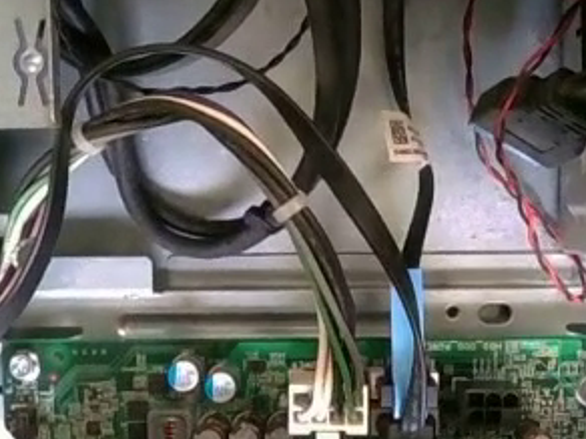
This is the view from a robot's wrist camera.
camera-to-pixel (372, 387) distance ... 194 millimetres
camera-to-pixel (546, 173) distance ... 213 millimetres
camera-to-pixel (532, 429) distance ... 198 millimetres
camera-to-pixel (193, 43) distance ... 183 millimetres
